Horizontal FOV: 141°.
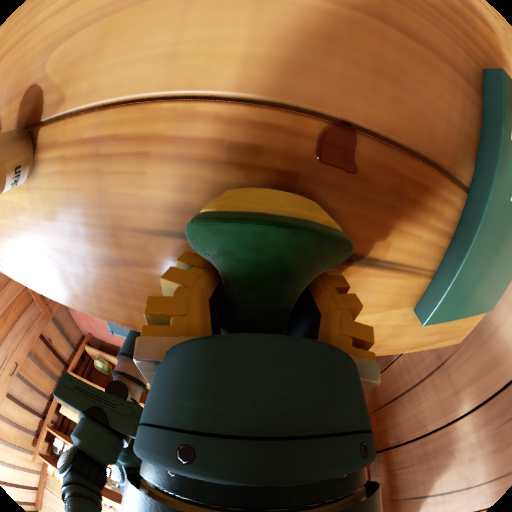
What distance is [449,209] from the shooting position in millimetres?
98

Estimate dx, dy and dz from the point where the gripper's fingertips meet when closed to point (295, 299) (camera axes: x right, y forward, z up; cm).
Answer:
(1.4, -3.5, -0.6)

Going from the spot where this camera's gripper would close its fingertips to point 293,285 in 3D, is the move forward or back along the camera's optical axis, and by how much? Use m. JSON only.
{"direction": "back", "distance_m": 0.043}

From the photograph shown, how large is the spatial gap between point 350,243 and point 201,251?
5.7 centimetres

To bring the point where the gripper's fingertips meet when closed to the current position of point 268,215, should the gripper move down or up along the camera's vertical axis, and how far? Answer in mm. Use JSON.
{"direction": "up", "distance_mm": 24}

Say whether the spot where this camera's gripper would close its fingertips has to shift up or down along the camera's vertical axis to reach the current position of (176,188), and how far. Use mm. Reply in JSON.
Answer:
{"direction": "up", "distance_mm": 48}

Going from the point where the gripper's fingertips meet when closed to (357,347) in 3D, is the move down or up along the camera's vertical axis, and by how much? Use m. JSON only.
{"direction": "down", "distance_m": 0.024}

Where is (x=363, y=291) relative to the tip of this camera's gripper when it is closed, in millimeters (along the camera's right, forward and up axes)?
(77, 21, -15)

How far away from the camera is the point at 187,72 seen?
6.8 cm

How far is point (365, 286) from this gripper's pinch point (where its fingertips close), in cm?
8.0

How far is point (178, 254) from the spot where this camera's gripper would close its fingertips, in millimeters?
54

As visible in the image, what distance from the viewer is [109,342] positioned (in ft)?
6.12

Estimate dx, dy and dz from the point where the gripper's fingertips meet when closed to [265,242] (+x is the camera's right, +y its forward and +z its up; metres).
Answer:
(0.000, -0.054, 0.016)

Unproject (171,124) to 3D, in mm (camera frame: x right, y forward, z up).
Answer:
(-42, 83, 66)

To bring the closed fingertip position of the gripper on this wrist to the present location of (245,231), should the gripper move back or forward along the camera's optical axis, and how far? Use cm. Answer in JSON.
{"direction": "back", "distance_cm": 5.5}

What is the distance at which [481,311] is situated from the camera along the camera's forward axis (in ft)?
0.43

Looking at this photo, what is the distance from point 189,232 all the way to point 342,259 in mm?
61

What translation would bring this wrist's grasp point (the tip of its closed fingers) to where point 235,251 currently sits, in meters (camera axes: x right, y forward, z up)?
(-0.009, -0.049, 0.013)

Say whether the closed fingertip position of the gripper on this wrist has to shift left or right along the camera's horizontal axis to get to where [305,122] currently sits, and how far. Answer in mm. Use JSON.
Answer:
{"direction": "right", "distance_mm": 21}

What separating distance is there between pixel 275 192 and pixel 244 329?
0.193ft
